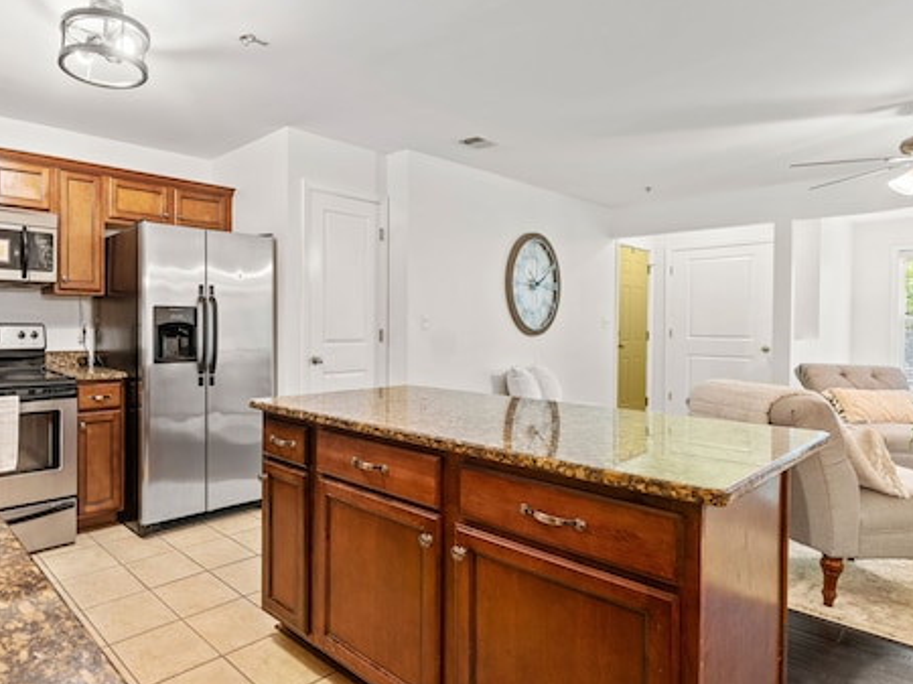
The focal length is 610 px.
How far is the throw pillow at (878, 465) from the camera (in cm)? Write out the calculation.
Endpoints: (844, 426), (904, 497)
Real span ≈ 39.1 cm
Span in pixels = √((904 - 844)² + (497 - 426)²) = 93 px
Distance from the camera = focal length · real span / span in pixels = 610 · 39.1 / 93 = 256.5 cm
